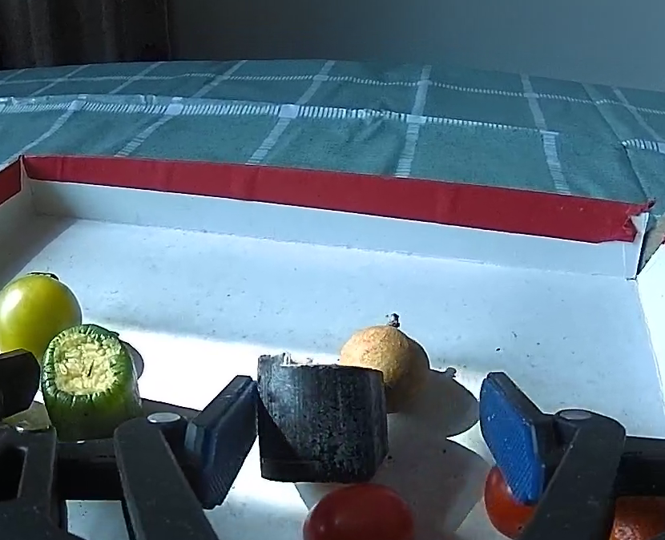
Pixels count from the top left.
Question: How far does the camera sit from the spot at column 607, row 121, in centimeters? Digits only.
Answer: 41.5

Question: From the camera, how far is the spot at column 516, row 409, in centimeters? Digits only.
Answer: 10.8

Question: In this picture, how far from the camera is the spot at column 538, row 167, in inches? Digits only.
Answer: 13.5

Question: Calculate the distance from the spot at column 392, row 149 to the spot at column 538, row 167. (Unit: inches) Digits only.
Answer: 3.5

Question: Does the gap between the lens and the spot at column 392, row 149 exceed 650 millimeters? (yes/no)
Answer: no

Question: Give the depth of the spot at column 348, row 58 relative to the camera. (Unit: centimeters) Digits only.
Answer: 110.3

